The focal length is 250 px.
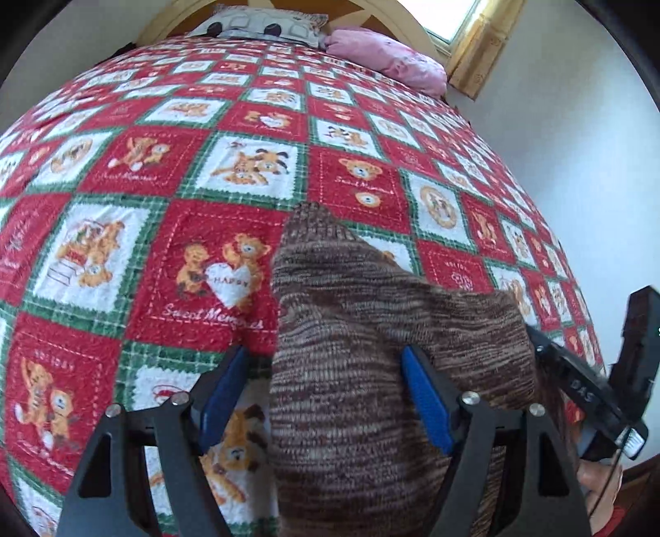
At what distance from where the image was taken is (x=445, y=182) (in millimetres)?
262

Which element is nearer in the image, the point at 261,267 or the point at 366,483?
the point at 366,483

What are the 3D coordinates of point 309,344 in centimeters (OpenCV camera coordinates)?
(-0.5, 2.3, 8.9)

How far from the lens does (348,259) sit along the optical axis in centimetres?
10.6

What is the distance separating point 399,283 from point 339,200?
0.329 ft

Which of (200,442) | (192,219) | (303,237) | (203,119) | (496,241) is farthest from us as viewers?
(496,241)

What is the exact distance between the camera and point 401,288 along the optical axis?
0.354 ft

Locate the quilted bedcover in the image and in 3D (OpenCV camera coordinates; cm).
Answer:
(164, 174), at (-11.4, -7.8, 14.4)

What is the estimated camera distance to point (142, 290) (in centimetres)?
10.5

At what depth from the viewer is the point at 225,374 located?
8.4 centimetres

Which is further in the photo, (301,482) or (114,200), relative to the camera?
(114,200)

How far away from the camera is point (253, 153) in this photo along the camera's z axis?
18.3 centimetres

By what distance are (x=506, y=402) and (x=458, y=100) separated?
5.777 ft

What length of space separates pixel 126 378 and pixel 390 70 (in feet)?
3.83

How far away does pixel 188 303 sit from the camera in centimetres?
11.2

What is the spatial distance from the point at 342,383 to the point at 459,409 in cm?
4.1

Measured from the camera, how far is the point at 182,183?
0.14 m

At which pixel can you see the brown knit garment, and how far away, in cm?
(371, 355), 8.8 cm

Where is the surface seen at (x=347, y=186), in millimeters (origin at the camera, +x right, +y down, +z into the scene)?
(21, -78, 196)
